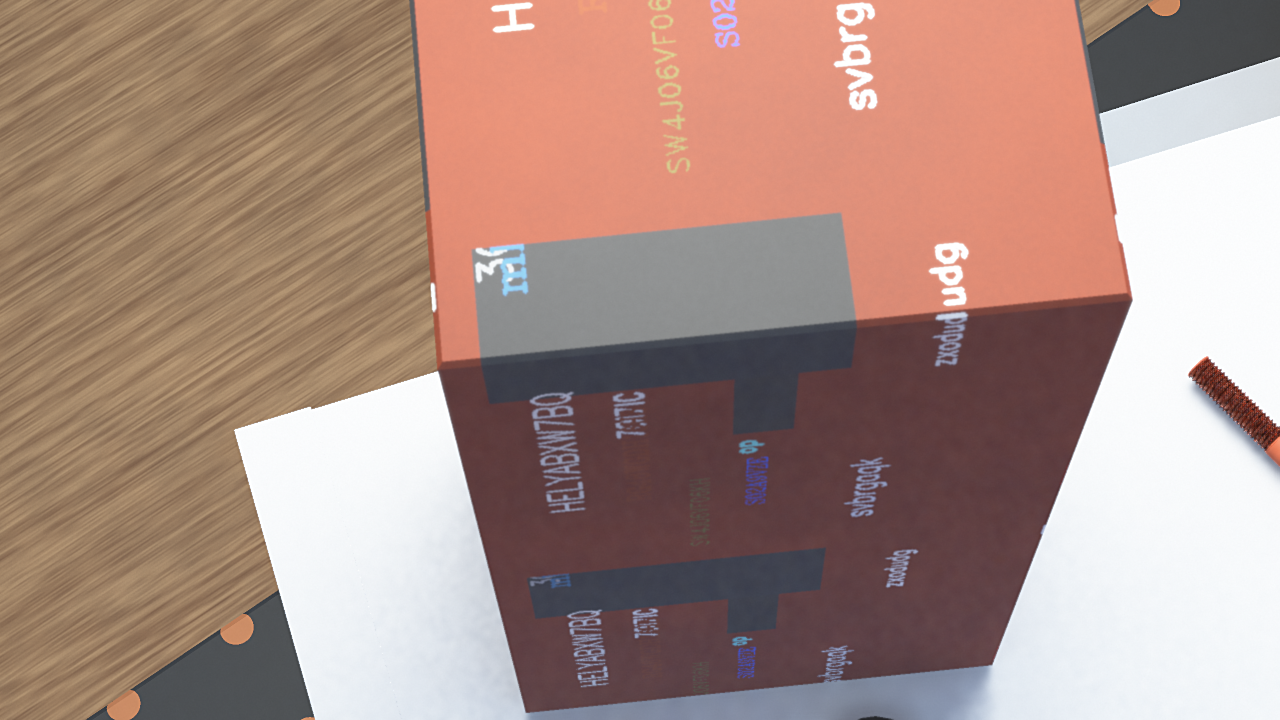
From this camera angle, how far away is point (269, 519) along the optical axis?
532 mm

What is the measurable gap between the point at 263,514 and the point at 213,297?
1171 millimetres

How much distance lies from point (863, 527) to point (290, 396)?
1.258 metres

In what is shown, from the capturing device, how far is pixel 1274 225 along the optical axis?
55.2 cm

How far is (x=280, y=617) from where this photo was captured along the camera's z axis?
2.820 ft

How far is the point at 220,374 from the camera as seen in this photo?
1.665 m

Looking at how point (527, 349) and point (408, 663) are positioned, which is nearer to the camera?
point (527, 349)

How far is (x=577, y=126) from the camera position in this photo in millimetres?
357

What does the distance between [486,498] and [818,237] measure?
74 millimetres

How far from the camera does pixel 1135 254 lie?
0.550m

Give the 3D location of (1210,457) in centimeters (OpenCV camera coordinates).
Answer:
(11.5, 2.0, 53.3)

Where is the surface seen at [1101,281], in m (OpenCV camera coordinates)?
(0.061, -0.010, 0.347)

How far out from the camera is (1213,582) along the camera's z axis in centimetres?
52.4

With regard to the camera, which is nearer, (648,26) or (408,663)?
(648,26)

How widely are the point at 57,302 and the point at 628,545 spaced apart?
1317 millimetres

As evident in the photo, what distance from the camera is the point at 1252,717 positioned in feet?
1.684

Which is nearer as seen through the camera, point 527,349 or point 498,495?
point 527,349
